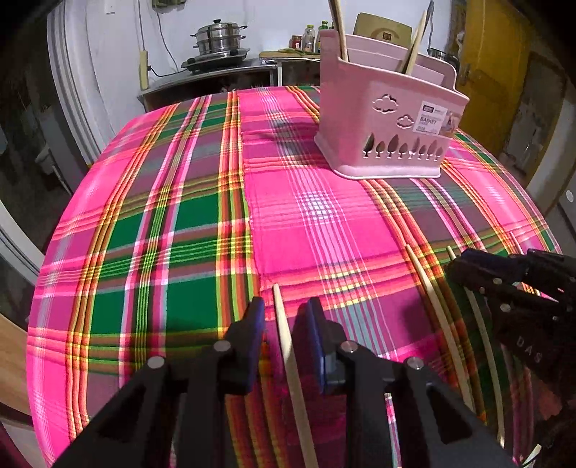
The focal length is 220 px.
Question: Which lies at the greater depth: point [445, 212] or point [279, 102]? Use a full sentence.
Answer: Ranking point [445, 212] and point [279, 102] by depth, the farther comes out as point [279, 102].

Question: Depth reading at point [432, 247]? Use a full sentence.
Answer: The distance from the camera to point [432, 247] is 5.9 inches.

Question: what depth is the tablecloth seen at [201, 223] at
Use a full sentence.
Answer: Looking through the camera, the tablecloth seen at [201, 223] is about 6.4 inches away.

Question: Estimate, in the real 3D scene, the distance from the tablecloth seen at [201, 223] to point [432, 247]. Use a full sentence.
Answer: Measured point to point, the tablecloth seen at [201, 223] and point [432, 247] are 7.3 inches apart.

